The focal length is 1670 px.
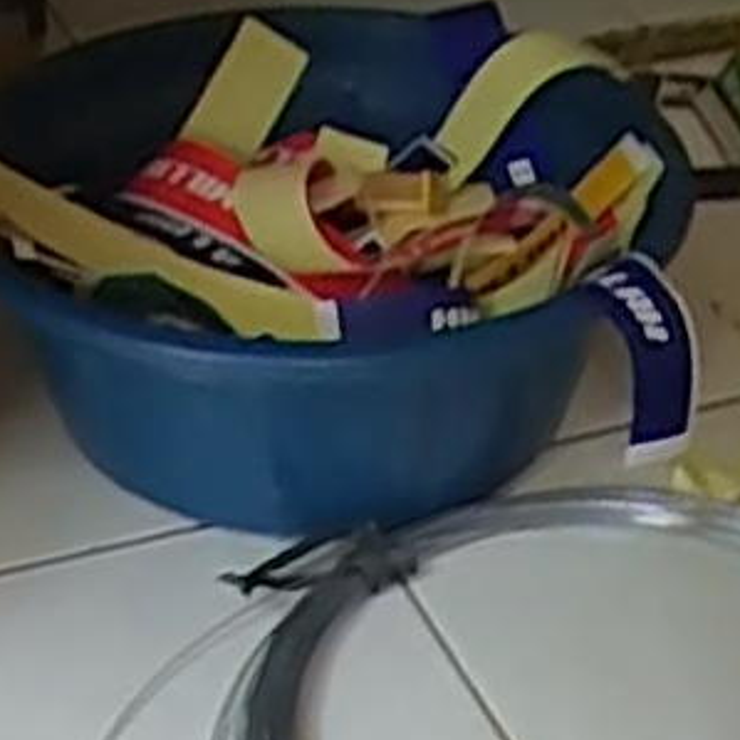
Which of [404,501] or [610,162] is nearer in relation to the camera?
[404,501]

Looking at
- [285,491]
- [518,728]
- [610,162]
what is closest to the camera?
[518,728]

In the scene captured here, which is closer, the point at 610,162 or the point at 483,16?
the point at 610,162

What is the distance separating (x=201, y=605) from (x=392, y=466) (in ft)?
0.356

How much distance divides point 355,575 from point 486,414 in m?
0.096

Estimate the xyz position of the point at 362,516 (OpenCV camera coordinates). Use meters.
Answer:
(-0.004, 0.068, 0.777)

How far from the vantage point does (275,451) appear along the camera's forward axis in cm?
74.3

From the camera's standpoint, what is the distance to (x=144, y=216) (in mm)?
822

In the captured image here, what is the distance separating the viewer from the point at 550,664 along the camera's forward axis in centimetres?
72.4

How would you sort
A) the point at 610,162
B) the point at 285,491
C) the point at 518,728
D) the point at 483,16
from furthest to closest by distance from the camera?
the point at 483,16
the point at 610,162
the point at 285,491
the point at 518,728

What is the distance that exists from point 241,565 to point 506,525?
13.5 cm

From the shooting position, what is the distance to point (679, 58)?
1272 mm

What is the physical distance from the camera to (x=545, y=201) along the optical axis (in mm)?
899

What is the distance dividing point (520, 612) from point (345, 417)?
0.395ft

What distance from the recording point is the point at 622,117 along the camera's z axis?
0.895 metres

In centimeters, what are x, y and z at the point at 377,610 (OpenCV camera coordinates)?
(0.3, 10.9, 75.1)

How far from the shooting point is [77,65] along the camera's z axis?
86.4cm

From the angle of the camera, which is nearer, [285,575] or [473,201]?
[285,575]

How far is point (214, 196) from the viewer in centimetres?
87.3

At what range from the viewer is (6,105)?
897 mm

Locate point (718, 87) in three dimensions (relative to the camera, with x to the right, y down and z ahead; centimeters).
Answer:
(24.8, -20.0, 121.6)

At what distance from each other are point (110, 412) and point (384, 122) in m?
0.310

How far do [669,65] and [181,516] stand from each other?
622mm
